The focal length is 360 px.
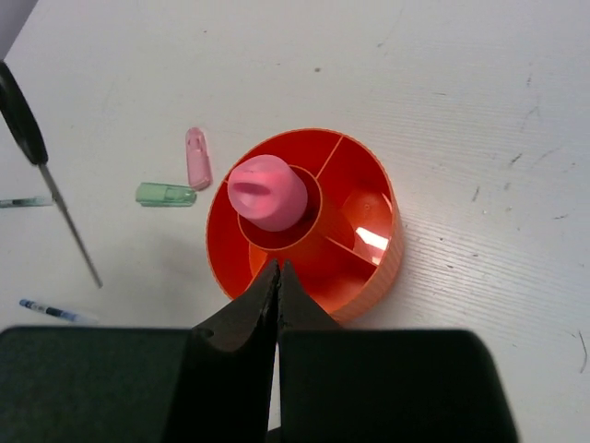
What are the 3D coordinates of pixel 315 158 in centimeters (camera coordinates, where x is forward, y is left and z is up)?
(29.9, -1.7, 5.7)

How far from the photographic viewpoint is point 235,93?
0.459m

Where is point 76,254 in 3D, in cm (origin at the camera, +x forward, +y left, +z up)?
(47.6, 29.0, -3.6)

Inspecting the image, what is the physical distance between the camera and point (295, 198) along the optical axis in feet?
0.711

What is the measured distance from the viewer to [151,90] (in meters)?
0.522

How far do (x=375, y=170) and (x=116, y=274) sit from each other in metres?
0.340

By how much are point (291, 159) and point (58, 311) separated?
1.209 ft

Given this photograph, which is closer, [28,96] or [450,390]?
[450,390]

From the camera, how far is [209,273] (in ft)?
1.281

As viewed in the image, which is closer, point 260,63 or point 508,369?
point 508,369

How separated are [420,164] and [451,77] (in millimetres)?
98

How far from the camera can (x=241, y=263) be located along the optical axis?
314 mm

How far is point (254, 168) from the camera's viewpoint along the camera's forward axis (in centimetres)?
21.0

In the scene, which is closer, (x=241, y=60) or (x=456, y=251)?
(x=456, y=251)

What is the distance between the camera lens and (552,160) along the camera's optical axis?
11.84 inches

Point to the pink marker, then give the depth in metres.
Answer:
(196, 157), 0.435 metres

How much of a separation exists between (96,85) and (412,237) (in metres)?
0.552

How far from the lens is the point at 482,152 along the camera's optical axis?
32.4 centimetres
